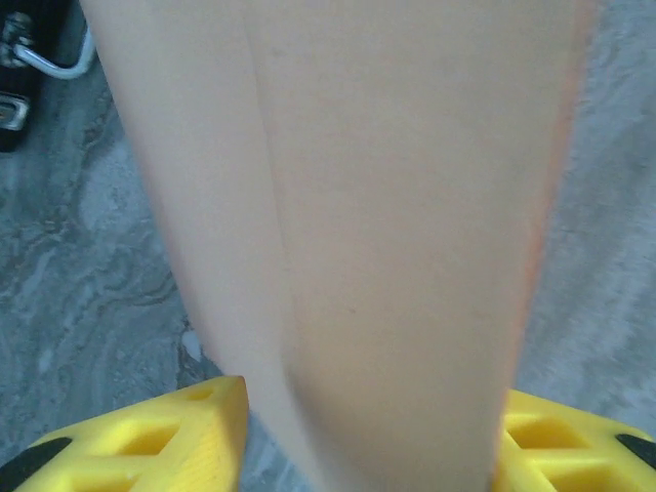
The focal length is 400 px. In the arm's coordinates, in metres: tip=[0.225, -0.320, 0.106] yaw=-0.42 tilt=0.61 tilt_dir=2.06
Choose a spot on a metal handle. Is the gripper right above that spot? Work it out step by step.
Metal handle: pixel (33, 58)
Where the gripper would land: (440, 312)
Error right in the picture: about -0.236 m
Error up in the picture: about 0.137 m
Picture right, in the arm's axes = (cos(yaw), sin(yaw)) = (cos(-0.42), sin(-0.42)) = (0.913, -0.408)
Picture up, in the arm's axes = (-sin(yaw), cos(yaw)) = (0.408, 0.913)
Move = error right * picture right + error up * picture up = -0.236 * (0.913, -0.408) + 0.137 * (0.408, 0.913) = (-0.160, 0.221) m
Goal = tip + move = (0.225, -0.320) + (-0.160, 0.221) = (0.065, -0.099) m
Distance to move = sqrt((-0.160)^2 + 0.221^2) = 0.273 m
Lined up (within 0.02 m)? 0.273 >= 0.02, so no
